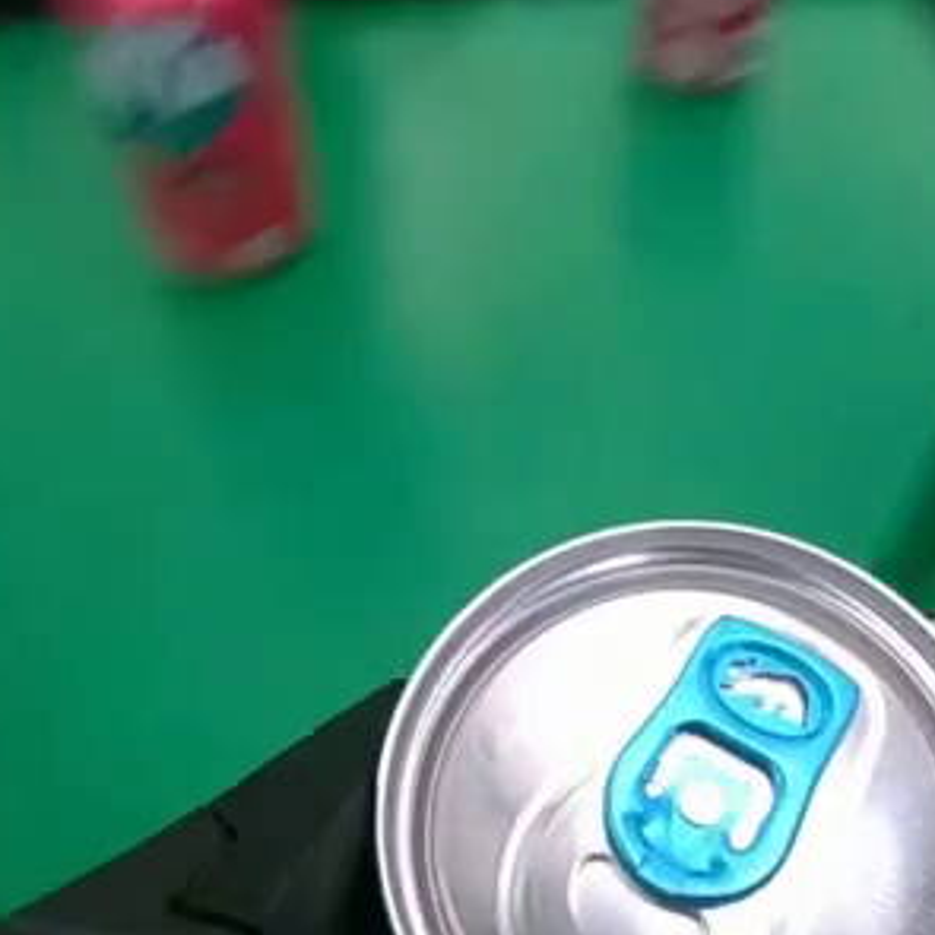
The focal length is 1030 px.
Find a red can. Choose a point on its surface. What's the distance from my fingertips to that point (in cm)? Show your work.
Where the fingertips would meet: pixel (683, 728), depth ~ 10.9 cm
Red can: pixel (191, 74), depth ~ 33.1 cm
Ahead = object depth - fingertip depth = 33.1 - 10.9 = 22.2 cm
Right of the fingertips ~ -13.8 cm
Down from the fingertips ~ -17.4 cm
Distance = sqrt(ahead**2 + right**2 + down**2) = sqrt(22.2**2 + (-13.8)**2 + (-17.4)**2) = 31.4 cm
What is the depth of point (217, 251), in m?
0.385
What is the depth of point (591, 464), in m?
0.366
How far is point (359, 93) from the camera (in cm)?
49.9
